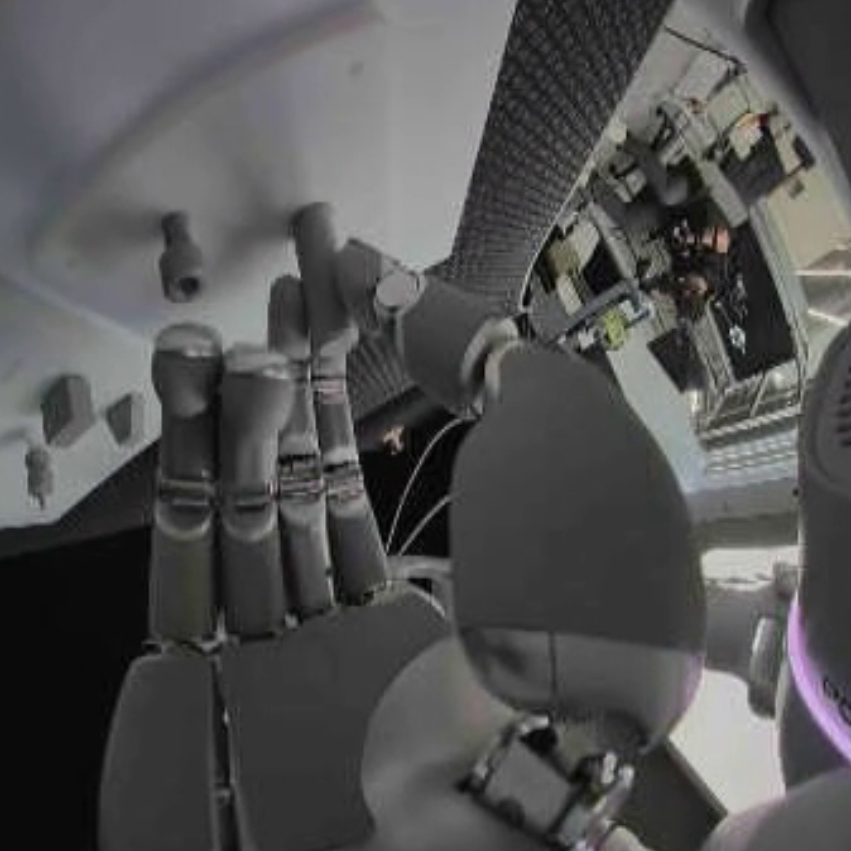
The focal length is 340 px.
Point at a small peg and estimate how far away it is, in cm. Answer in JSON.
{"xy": [180, 256], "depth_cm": 7.6}
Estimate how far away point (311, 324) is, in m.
0.106
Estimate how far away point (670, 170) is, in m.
1.483
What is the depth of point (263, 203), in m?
0.103
